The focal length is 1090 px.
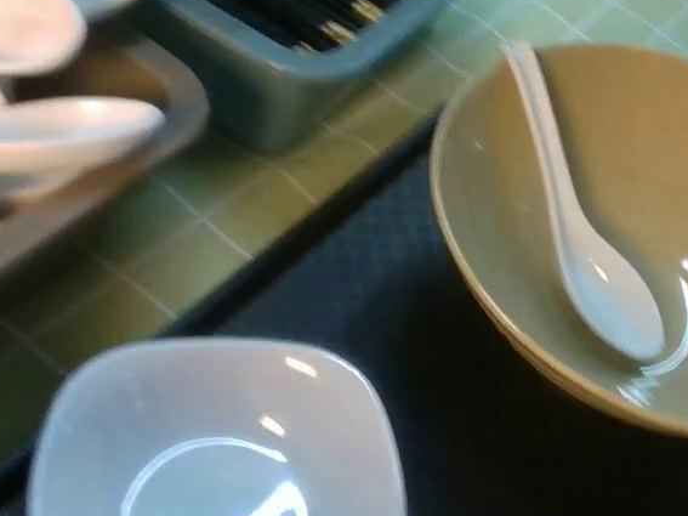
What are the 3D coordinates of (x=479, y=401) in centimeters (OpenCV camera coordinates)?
(5.8, 6.2, 46.9)

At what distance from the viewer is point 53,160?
40.5 cm

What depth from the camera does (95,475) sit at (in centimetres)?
39.9

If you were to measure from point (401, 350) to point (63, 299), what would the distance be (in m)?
0.142

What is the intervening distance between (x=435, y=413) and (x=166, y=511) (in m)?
0.117

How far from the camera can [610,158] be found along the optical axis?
53.1cm

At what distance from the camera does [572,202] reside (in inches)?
20.05

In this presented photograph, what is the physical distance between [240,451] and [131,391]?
0.153 ft

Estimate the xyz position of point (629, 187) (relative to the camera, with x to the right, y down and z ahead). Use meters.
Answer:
(0.142, -0.035, 0.533)

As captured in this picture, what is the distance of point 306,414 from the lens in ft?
1.427

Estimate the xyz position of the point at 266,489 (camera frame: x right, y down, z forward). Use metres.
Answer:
(-0.028, 0.086, 0.419)

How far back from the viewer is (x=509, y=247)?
0.500 m

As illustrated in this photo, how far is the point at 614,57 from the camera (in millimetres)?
520

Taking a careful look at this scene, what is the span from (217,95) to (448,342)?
0.160 m

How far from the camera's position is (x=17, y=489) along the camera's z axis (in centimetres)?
41.1

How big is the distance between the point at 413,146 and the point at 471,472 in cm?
18.9

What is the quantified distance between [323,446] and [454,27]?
0.317 m

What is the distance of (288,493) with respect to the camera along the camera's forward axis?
420mm
